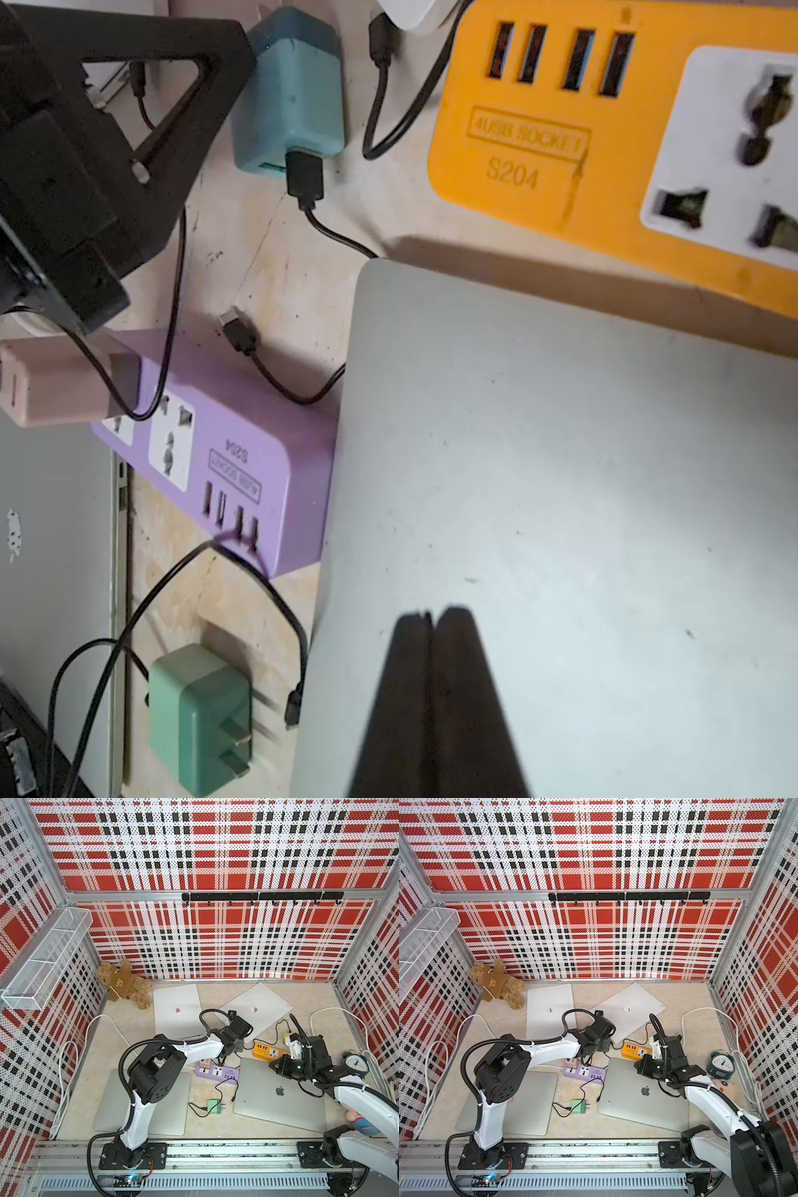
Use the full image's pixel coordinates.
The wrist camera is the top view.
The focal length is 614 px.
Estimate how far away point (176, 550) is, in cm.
31.8
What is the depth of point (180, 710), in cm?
26.1
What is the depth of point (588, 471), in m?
0.156
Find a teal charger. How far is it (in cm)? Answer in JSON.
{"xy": [291, 81], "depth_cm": 21.3}
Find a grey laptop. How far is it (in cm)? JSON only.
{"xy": [780, 584], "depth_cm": 12.8}
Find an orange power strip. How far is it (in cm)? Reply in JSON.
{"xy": [684, 90], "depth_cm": 12.5}
